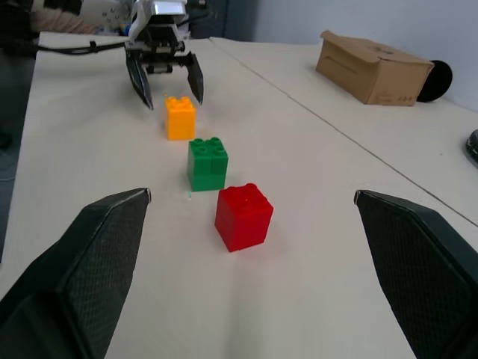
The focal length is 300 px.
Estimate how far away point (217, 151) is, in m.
0.255
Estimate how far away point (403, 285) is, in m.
0.072
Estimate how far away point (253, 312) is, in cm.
17.9
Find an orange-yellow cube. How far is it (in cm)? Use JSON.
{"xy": [180, 108], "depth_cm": 31.9}
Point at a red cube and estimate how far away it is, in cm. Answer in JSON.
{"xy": [244, 211], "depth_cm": 20.3}
